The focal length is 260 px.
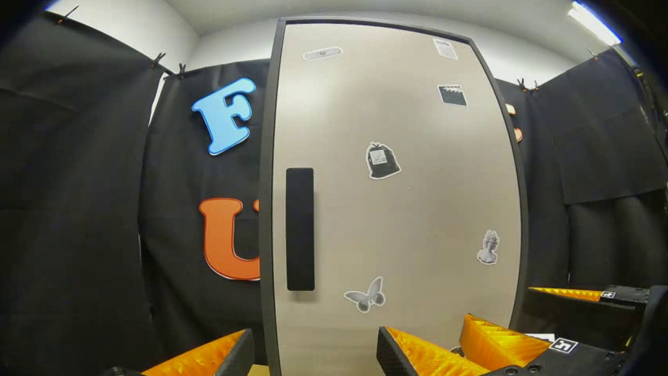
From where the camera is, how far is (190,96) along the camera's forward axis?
2.827 ft

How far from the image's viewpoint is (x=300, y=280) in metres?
0.239

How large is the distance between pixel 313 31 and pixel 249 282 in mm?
743

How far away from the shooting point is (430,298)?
0.860 feet

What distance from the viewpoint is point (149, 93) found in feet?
2.434

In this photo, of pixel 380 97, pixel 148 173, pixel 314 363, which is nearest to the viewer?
pixel 314 363

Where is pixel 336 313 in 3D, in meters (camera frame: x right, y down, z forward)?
(0.004, 0.160, 0.253)

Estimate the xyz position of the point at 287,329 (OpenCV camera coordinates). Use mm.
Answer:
(-53, 184, 244)

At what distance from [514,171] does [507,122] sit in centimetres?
9.3

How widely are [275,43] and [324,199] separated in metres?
0.298

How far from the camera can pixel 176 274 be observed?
675 mm

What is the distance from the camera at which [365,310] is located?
0.256 metres

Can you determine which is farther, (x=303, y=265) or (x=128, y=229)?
(x=128, y=229)

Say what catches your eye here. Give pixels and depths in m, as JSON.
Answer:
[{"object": "black vertical handle", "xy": [299, 229], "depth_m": 0.249}, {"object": "cabinet door", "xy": [396, 227], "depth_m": 0.279}]

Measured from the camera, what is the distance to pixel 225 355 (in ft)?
0.306

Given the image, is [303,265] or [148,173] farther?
[148,173]

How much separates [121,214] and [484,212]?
3.075 feet

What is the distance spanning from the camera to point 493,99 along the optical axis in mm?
332
